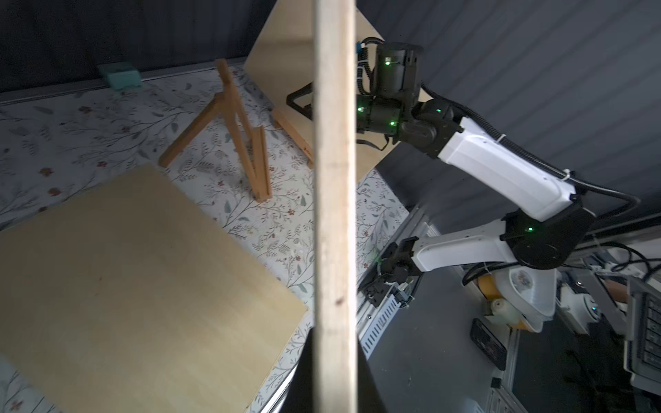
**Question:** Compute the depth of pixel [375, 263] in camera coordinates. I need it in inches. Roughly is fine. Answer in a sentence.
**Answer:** In this image, the depth of pixel [375, 263] is roughly 27 in.

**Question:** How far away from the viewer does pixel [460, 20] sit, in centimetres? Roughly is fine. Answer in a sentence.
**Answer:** The range from the camera to pixel [460, 20] is 55 cm.

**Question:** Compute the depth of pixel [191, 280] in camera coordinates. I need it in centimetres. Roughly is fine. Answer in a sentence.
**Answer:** Seen from the camera, pixel [191, 280] lies at a depth of 42 cm.

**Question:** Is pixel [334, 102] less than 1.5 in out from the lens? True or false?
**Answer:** false

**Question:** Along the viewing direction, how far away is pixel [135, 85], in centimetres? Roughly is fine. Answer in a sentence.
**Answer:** Pixel [135, 85] is at a depth of 54 cm.

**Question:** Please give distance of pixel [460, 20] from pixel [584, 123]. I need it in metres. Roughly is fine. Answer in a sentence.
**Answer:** Between pixel [460, 20] and pixel [584, 123], the distance is 0.35 m.

